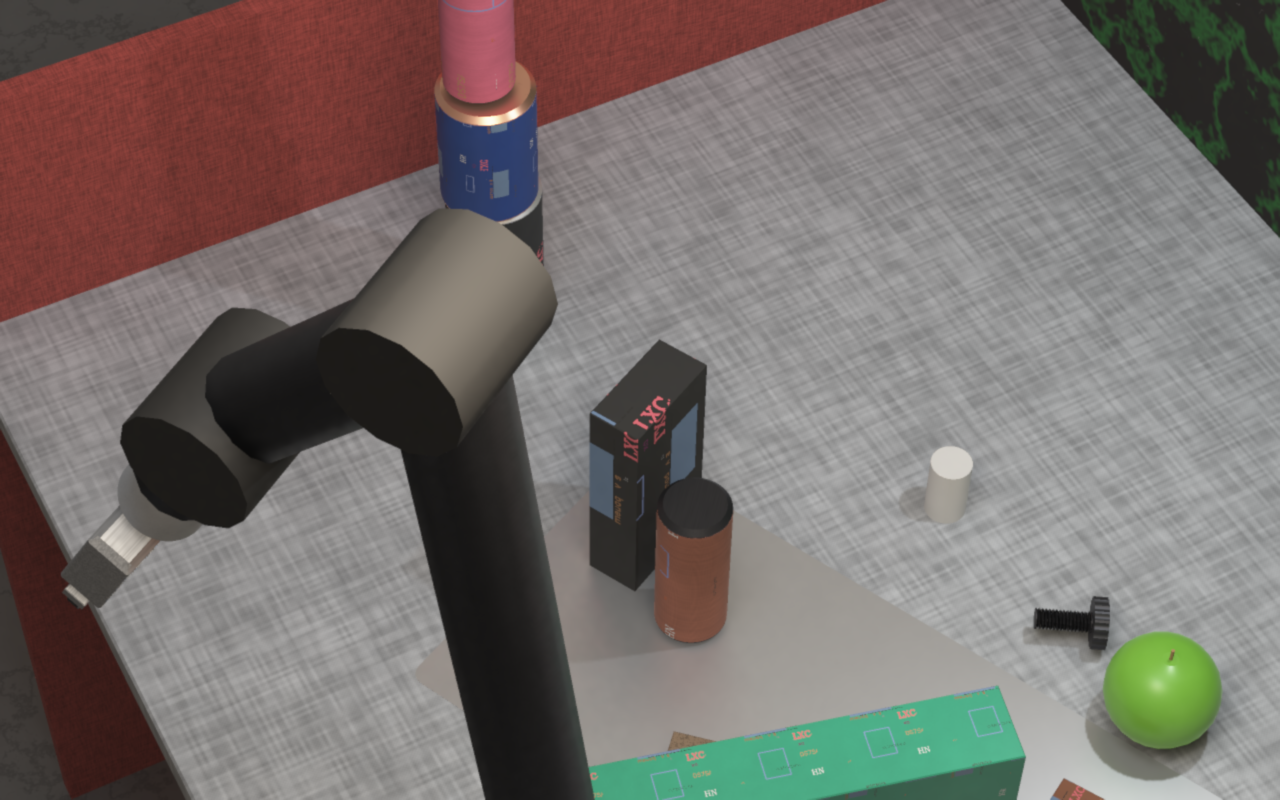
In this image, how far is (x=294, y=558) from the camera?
2.08 meters

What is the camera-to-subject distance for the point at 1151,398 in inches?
86.03

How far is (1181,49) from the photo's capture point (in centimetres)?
232.7

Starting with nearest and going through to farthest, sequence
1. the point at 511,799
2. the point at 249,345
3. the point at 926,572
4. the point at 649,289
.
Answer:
the point at 249,345 → the point at 511,799 → the point at 926,572 → the point at 649,289

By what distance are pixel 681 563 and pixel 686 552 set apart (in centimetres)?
1.5

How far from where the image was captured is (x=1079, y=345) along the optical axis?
7.281ft

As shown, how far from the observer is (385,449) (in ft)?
7.03

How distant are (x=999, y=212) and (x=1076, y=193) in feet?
0.23

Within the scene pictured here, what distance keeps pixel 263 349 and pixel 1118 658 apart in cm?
82.9

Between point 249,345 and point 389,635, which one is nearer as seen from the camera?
point 249,345

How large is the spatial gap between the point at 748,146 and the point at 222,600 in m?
0.62

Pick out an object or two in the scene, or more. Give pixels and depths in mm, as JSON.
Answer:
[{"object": "bolt", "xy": [1079, 621], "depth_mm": 2019}, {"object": "can", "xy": [489, 150], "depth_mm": 2033}]

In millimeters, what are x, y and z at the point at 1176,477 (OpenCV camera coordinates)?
(408, 59, 2135)

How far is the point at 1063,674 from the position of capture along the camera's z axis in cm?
201.8

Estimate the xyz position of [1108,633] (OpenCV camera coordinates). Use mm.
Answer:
(335, 167, 2006)

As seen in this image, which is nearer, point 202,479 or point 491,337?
point 491,337

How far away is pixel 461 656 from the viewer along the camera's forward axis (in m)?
1.39

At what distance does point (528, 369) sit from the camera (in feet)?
7.21
